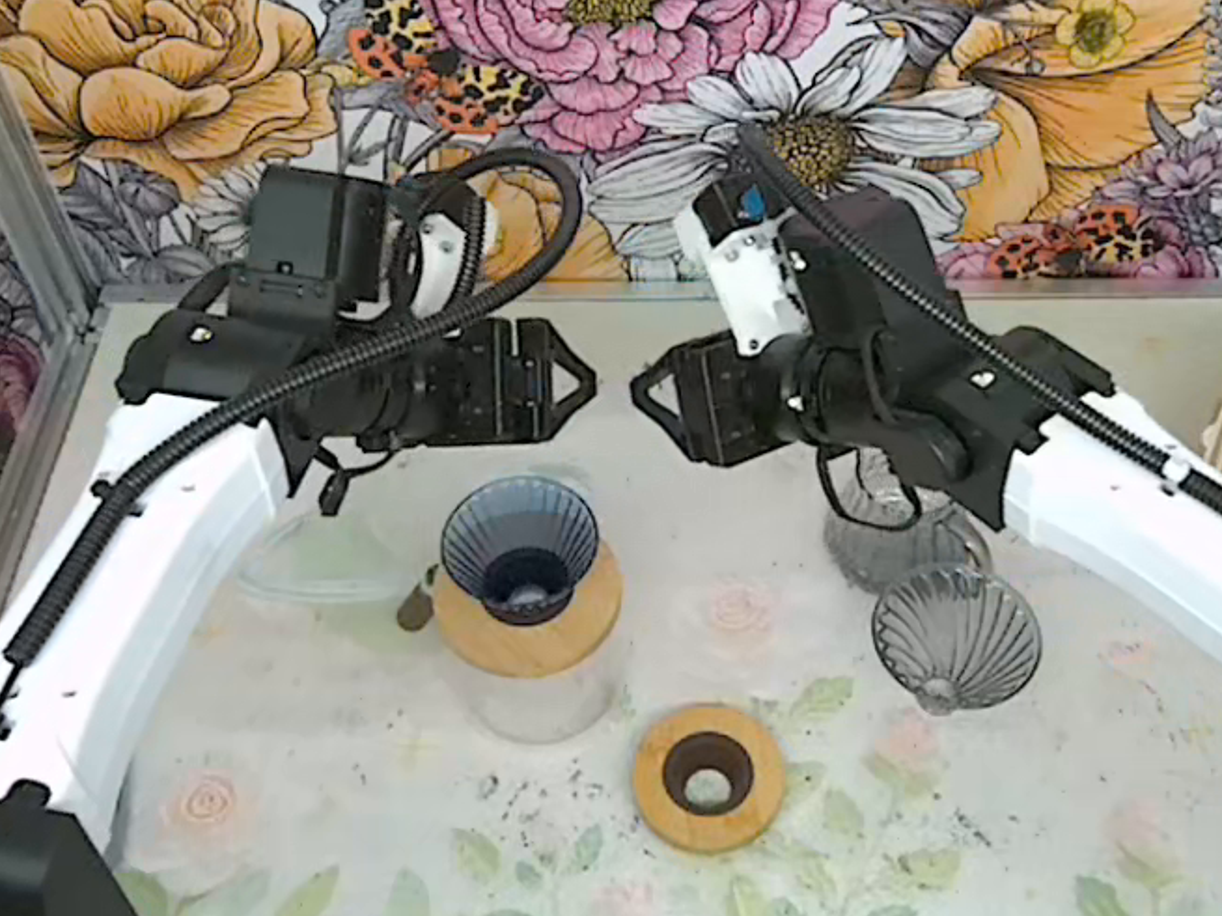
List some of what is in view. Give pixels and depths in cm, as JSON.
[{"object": "grey ribbed glass dripper", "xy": [958, 638], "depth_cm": 97.6}]
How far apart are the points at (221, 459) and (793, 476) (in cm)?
63.8
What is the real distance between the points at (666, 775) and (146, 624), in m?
0.48
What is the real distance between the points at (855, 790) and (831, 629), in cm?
12.8
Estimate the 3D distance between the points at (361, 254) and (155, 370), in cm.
12.2
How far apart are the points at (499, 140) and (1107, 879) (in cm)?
72.0
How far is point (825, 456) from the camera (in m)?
0.75
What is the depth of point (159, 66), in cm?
110.3
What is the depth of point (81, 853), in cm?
44.5
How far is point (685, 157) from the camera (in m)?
1.17
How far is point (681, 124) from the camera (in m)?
1.15
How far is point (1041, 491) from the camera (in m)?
0.59
